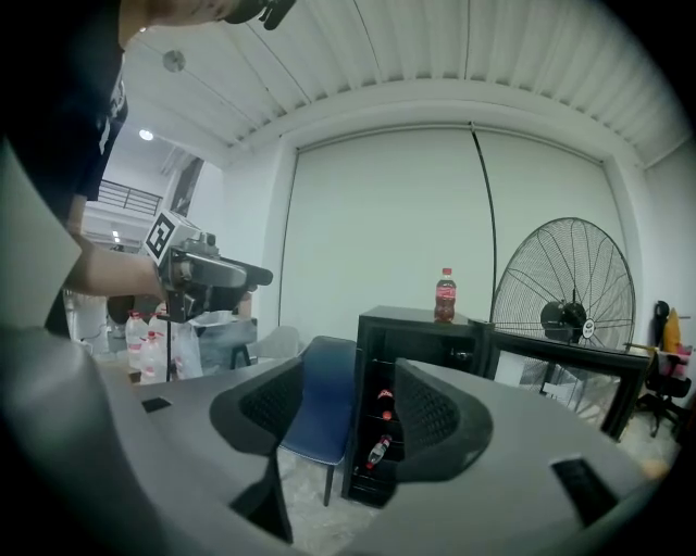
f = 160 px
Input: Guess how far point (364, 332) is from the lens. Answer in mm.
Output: roughly 460 millimetres
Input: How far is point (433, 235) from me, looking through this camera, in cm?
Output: roughly 100.4 centimetres
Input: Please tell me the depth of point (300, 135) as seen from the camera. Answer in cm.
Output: roughly 126.8 centimetres
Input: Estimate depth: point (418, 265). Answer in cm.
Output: roughly 103.1 centimetres
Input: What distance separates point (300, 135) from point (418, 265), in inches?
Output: roughly 64.1 inches
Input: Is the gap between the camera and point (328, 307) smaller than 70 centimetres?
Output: no
